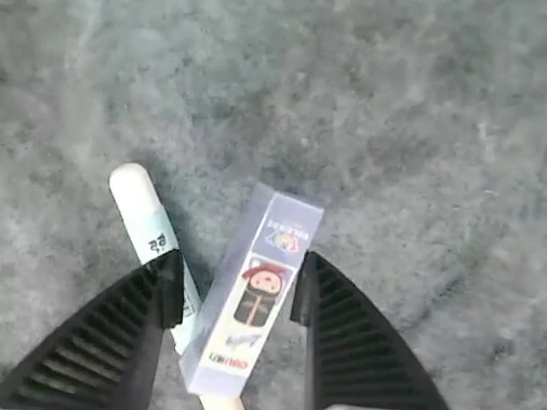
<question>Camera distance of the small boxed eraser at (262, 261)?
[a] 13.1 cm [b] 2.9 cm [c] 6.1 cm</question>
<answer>a</answer>
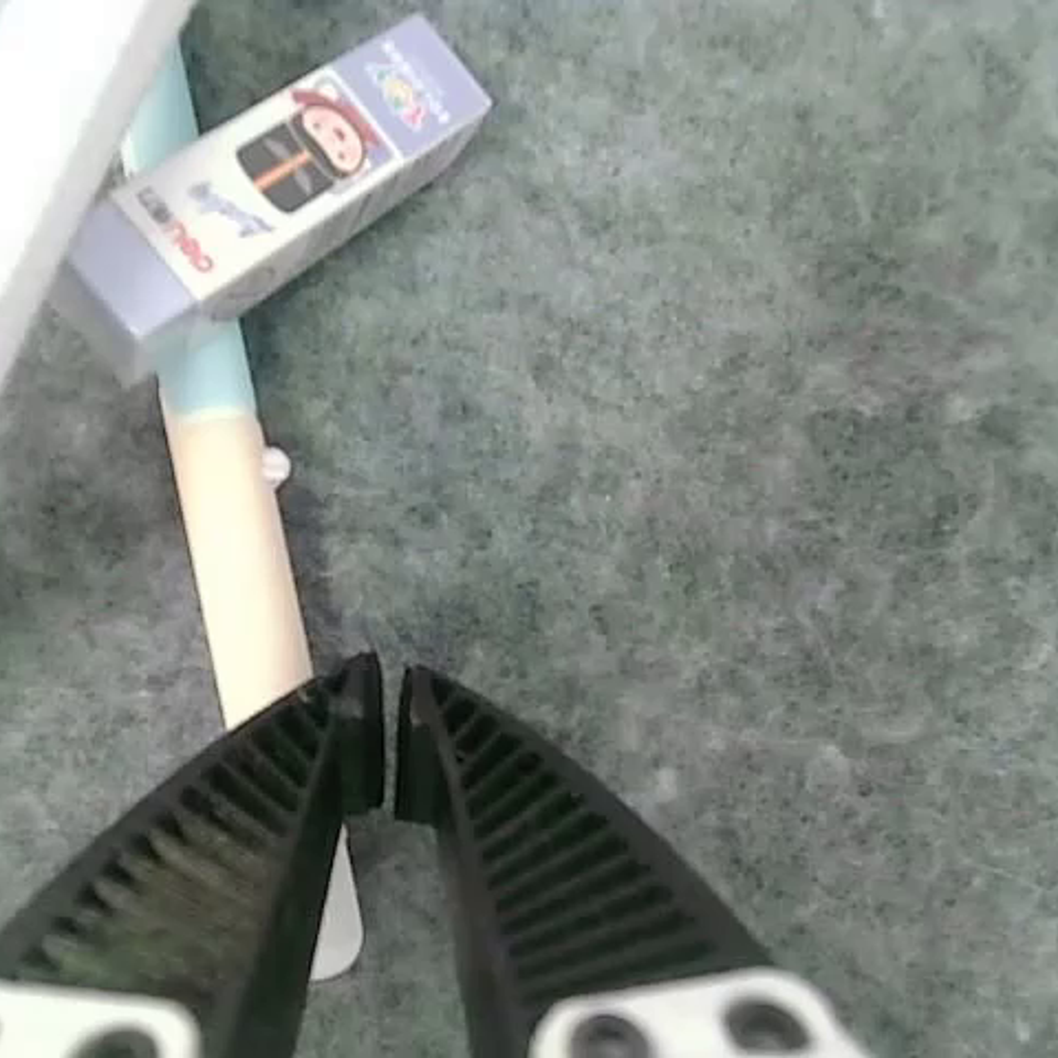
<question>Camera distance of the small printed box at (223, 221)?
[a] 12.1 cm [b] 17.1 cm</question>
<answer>a</answer>
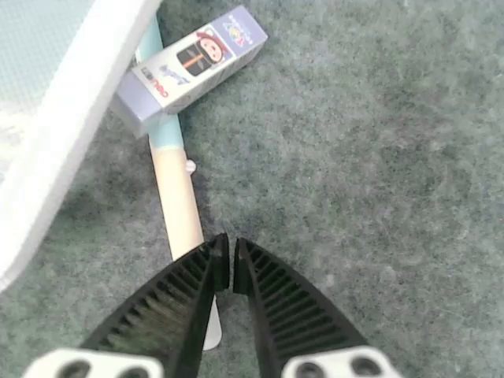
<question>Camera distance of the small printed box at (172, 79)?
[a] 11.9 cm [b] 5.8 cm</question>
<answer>a</answer>
